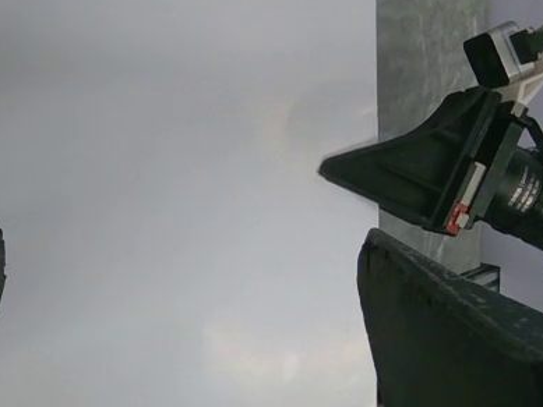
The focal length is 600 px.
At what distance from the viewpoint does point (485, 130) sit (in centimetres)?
40.8

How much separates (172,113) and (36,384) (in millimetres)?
183

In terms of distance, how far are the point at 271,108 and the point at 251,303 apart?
5.35 inches

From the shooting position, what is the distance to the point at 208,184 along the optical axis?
1.308ft

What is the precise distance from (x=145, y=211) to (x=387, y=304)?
27.1 cm

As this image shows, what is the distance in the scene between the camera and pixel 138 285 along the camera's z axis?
0.386 m

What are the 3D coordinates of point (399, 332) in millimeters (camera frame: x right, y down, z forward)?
(24, 25, 121)

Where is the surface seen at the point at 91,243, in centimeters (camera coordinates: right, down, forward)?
(-11.1, 2.4, 36.2)

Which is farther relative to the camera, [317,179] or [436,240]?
[436,240]

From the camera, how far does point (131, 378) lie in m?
0.397

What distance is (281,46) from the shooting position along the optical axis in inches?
15.95

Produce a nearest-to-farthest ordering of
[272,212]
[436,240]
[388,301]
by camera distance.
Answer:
[388,301]
[272,212]
[436,240]

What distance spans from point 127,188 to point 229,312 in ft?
0.379

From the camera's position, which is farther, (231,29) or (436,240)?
(436,240)

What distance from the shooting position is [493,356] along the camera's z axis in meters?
0.084

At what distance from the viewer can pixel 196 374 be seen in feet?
1.367

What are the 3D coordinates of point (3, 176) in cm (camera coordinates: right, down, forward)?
(-14.7, -1.5, 31.6)

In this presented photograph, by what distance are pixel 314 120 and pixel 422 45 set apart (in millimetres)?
278

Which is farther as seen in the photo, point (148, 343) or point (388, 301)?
point (148, 343)

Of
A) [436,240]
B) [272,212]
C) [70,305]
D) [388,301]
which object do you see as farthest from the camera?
[436,240]

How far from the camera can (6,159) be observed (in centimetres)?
31.7

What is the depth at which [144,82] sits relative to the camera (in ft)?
1.207

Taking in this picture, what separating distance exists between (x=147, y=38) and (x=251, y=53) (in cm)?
7.2
